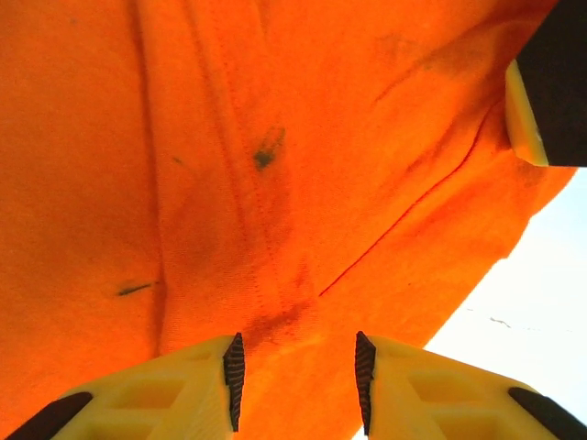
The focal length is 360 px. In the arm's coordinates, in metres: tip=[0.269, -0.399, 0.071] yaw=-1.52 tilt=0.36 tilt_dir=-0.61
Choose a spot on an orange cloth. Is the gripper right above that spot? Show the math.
Orange cloth: at (298, 169)
Spot straight below the gripper: (275, 298)
Error right in the image ~ 0.009 m
Error up in the image ~ 0.047 m
Image right, in the arm's axes = (cos(yaw), sin(yaw)) = (cos(-1.52), sin(-1.52)) = (0.051, -0.999)
Image up, in the arm's axes = (-sin(yaw), cos(yaw)) = (0.999, 0.051)
Move = error right * image right + error up * image up = 0.009 * (0.051, -0.999) + 0.047 * (0.999, 0.051) = (0.047, -0.007) m
Target = tip + move = (0.269, -0.399) + (0.047, -0.007) = (0.316, -0.406) m
Distance to move = sqrt(0.047**2 + (-0.007)**2) = 0.048 m
Lined up (within 0.02 m)? 0.048 >= 0.02, so no
